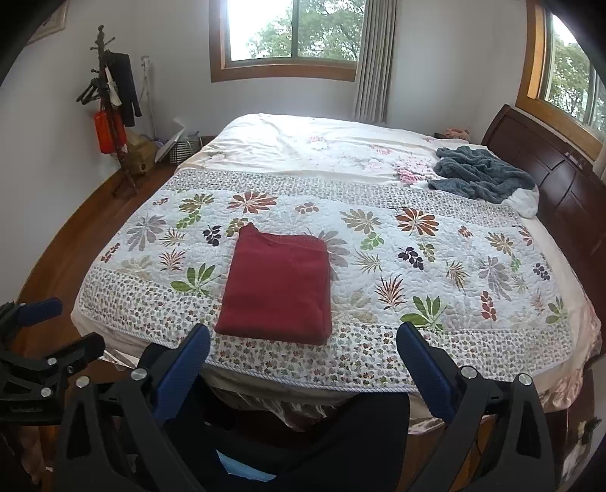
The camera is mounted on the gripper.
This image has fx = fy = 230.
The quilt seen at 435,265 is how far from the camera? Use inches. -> 24.0 in
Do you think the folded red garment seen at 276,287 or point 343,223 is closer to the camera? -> the folded red garment seen at 276,287
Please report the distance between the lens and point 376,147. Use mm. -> 1192 mm
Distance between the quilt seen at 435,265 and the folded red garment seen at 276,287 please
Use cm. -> 46.3 cm
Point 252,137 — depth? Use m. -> 1.204 m
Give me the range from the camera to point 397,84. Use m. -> 1.443 m
